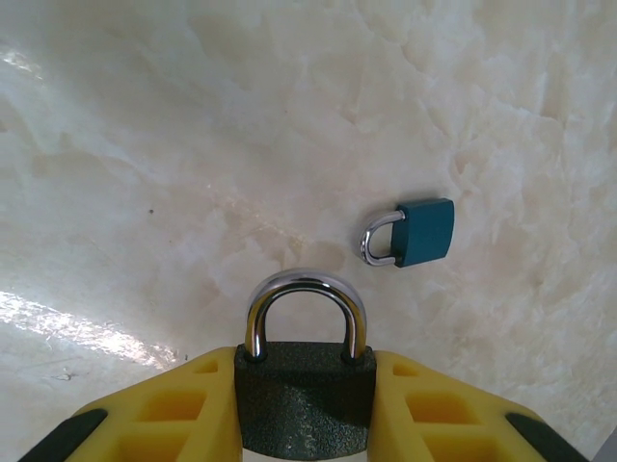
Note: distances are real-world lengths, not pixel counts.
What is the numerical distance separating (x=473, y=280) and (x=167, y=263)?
213mm

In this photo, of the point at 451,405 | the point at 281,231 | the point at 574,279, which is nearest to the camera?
the point at 451,405

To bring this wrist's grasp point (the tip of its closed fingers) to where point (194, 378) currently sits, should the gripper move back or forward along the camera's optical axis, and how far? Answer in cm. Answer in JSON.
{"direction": "back", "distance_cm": 1.8}

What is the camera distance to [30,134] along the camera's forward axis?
0.134 meters

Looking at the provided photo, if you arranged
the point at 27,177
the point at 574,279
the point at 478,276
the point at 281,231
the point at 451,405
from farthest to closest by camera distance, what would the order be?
1. the point at 574,279
2. the point at 478,276
3. the point at 281,231
4. the point at 27,177
5. the point at 451,405

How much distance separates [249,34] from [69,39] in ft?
0.216

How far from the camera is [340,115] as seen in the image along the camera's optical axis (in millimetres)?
185

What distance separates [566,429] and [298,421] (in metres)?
0.513

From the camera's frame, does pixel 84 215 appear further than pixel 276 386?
Yes

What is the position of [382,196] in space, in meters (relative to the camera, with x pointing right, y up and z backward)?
(0.045, 0.021, -0.213)

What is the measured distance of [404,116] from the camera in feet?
0.663

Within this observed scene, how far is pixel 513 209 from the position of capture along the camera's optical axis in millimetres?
268

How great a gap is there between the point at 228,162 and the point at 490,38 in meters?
0.164

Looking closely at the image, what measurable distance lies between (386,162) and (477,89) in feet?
0.239

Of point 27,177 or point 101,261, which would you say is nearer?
point 27,177

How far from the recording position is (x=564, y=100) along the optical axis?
25.5cm

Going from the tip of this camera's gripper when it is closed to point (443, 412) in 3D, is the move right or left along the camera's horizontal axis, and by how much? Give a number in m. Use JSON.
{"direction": "right", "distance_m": 0.026}

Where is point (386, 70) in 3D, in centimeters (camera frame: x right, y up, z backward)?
(4.2, 8.2, -18.9)

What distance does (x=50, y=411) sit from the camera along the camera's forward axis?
0.169m

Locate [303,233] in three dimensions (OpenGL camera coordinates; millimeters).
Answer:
(1, 0, -197)

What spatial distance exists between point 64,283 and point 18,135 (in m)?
0.060

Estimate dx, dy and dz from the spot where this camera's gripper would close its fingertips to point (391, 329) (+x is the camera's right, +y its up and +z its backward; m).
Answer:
(0.059, -0.029, -0.158)

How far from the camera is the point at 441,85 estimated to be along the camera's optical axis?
0.206m

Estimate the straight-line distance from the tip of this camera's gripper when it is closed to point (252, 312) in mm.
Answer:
23

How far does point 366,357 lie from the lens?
87mm

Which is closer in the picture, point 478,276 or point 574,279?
point 478,276

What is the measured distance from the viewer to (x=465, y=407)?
0.067 m
